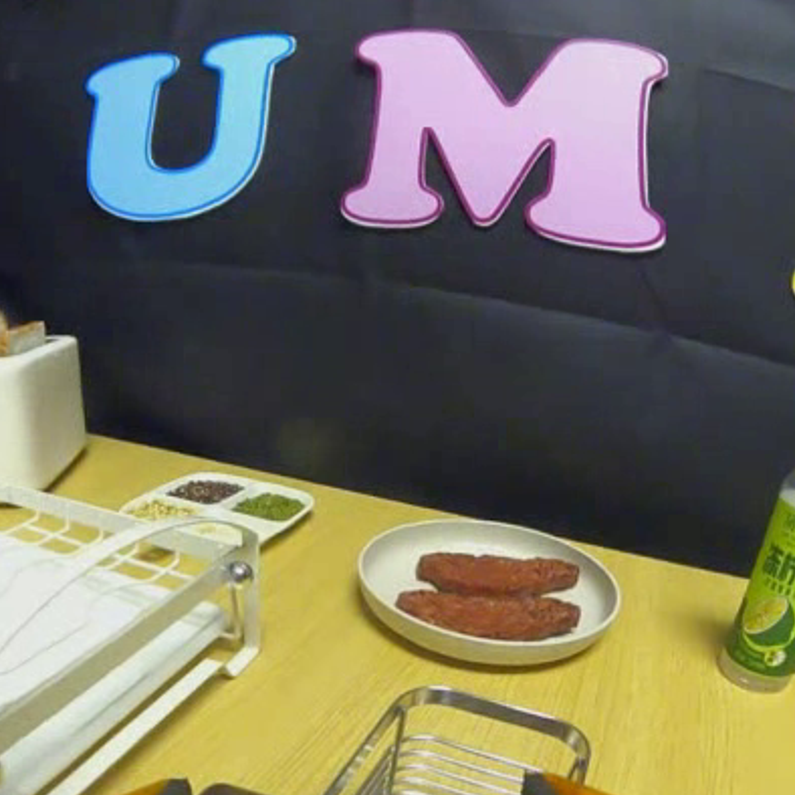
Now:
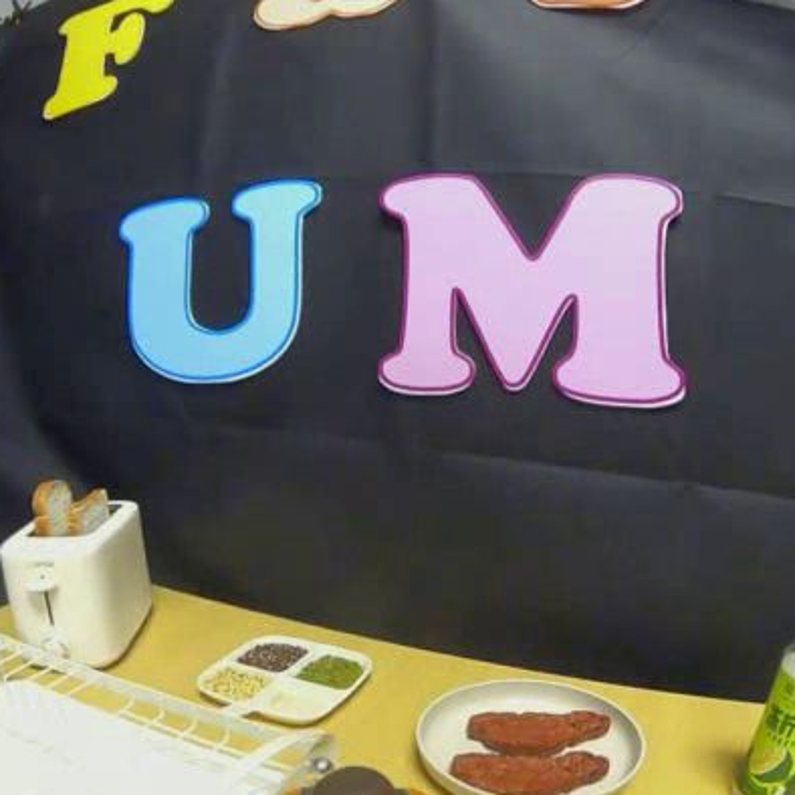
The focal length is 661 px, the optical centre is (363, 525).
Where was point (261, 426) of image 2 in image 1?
[214, 263]
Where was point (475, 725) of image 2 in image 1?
[426, 563]
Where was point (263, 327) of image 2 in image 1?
[223, 165]
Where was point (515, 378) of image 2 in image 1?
[485, 214]
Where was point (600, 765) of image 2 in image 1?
[569, 613]
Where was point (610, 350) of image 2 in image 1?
[587, 193]
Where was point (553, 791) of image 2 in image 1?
[516, 637]
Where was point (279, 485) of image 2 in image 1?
[227, 327]
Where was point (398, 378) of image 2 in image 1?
[360, 210]
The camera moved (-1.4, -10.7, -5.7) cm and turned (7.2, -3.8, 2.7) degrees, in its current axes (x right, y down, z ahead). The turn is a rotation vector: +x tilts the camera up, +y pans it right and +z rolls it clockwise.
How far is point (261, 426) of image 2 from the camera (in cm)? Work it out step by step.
In image 1: (214, 263)
Lens distortion: too large to triangulate
Depth by eye: about 81.2 cm
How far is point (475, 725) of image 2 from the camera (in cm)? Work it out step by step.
In image 1: (426, 563)
Lens distortion: too large to triangulate
Depth by eye: about 55.6 cm
